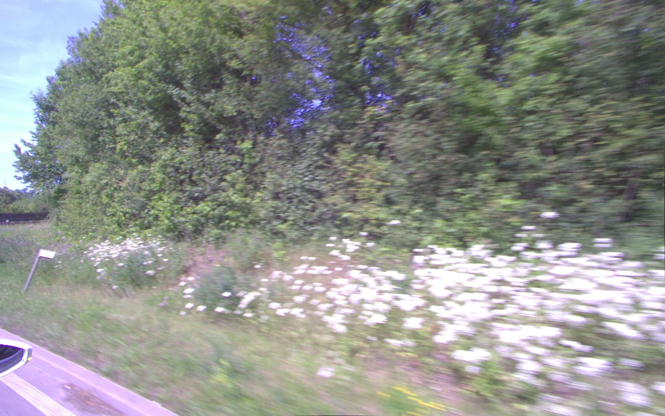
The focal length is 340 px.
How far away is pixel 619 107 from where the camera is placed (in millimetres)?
4210

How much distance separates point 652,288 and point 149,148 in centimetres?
1254

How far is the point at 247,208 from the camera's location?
28.0 feet

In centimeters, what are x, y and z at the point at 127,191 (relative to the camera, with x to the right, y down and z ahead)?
(-712, -77, 1176)

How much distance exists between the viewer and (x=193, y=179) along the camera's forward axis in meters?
10.2

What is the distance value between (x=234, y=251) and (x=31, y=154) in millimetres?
27517

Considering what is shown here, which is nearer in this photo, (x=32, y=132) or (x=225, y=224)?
(x=225, y=224)

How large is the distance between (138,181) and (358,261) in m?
8.91

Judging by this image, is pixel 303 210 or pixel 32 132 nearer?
pixel 303 210

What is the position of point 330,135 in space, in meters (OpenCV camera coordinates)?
(-0.05, -1.57, 7.08)

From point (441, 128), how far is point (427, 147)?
1.21 ft

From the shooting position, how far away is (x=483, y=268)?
13.2 ft

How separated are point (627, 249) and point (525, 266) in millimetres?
1231

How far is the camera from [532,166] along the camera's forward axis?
187 inches

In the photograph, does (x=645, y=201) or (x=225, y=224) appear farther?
(x=225, y=224)

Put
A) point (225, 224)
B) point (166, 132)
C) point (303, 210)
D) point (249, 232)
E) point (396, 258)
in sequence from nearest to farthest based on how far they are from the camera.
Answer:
1. point (396, 258)
2. point (303, 210)
3. point (249, 232)
4. point (225, 224)
5. point (166, 132)

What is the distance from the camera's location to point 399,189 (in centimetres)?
616

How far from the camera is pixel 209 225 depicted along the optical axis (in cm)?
928

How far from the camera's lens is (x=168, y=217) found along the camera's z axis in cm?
982

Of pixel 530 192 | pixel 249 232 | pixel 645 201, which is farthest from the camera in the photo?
pixel 249 232

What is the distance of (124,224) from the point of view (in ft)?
39.8

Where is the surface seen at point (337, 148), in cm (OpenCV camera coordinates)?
(9, -137, 734)

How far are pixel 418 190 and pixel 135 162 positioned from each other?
10.5m
